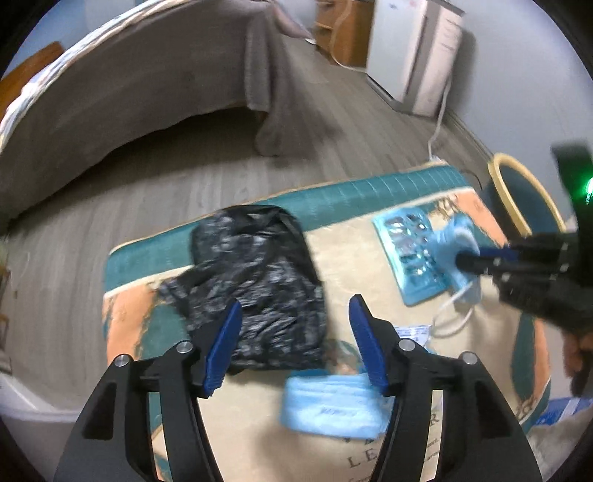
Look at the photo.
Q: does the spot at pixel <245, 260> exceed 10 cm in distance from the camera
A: yes
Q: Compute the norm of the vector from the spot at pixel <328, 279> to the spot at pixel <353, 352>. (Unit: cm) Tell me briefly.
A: Close to 7.0 cm.
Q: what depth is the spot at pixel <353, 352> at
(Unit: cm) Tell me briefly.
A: Estimated at 17.7 cm.
